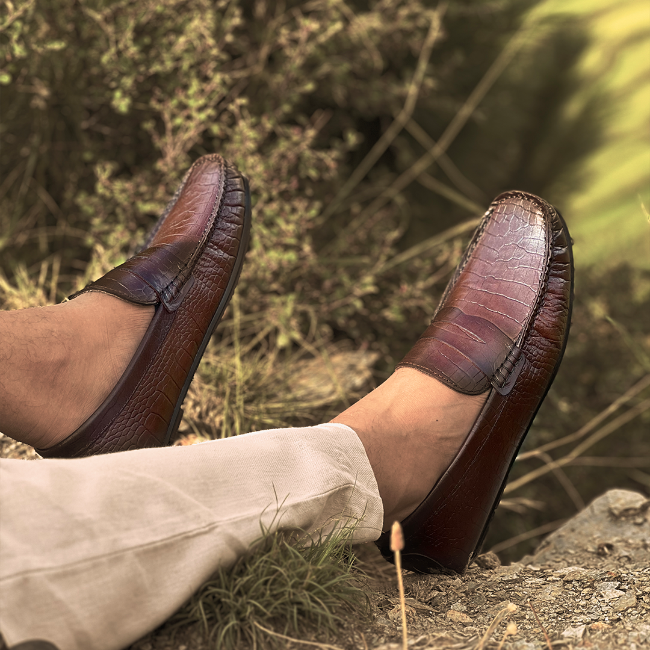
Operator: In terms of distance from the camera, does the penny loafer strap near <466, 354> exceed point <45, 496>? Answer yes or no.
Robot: Yes
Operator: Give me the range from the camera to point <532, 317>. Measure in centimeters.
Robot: 67.7 cm
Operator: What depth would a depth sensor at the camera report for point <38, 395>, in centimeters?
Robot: 60.7 cm
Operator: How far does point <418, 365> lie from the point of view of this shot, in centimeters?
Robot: 66.3 cm
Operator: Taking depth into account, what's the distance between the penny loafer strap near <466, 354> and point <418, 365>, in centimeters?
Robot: 3.4 cm
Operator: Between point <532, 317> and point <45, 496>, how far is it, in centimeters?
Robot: 36.2 cm
